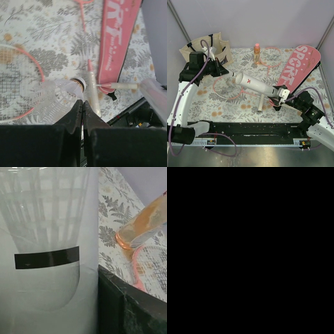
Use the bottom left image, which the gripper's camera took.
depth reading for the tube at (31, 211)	8.7cm
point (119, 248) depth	58.4cm
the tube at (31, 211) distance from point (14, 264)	2.1cm
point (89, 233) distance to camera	10.4cm
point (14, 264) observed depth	9.0cm
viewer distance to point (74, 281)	10.1cm
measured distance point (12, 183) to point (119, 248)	51.2cm
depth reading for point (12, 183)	8.3cm
